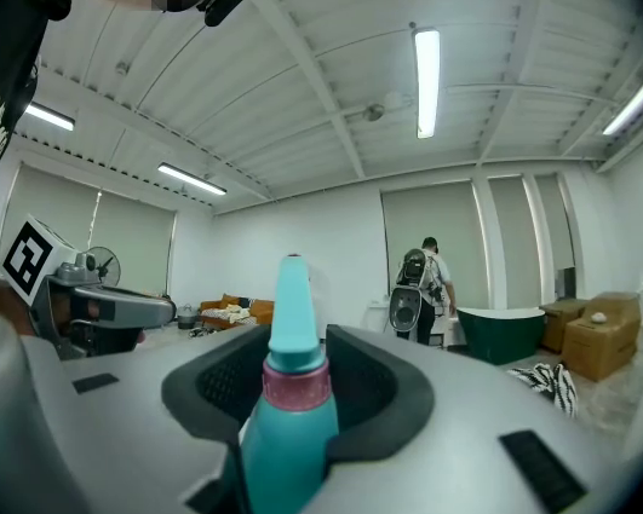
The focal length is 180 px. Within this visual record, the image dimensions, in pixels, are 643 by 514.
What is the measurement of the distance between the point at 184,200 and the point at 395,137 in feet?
14.556

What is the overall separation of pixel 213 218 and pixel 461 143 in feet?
17.554

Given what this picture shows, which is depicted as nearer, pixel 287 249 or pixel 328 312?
pixel 328 312

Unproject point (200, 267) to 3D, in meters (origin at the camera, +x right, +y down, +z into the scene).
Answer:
(-2.856, 0.313, 3.816)

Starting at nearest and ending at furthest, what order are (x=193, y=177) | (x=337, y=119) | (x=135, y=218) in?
(x=337, y=119) → (x=193, y=177) → (x=135, y=218)

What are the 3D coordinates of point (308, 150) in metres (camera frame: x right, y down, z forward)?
(-0.165, -1.485, 2.293)

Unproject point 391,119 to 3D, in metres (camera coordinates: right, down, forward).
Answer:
(0.846, -1.551, 1.709)

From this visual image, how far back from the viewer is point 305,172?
2884mm

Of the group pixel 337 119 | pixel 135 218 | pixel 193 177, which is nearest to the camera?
pixel 337 119

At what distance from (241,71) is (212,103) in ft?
1.686

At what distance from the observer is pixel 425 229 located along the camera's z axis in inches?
102.80

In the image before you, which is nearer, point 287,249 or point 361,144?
point 361,144

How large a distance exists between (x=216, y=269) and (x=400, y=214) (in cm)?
408.9

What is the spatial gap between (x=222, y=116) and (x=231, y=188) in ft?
6.525

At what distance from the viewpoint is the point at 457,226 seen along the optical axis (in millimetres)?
2437

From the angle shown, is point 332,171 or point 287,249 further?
point 287,249

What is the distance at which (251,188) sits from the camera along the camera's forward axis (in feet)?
9.806

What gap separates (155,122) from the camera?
1.296m

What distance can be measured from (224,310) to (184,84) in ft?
11.531

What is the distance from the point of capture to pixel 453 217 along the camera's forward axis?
2.461 metres

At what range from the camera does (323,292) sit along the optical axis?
3.016 m

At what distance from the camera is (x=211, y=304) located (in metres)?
3.387

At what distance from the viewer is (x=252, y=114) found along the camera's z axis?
5.057 feet
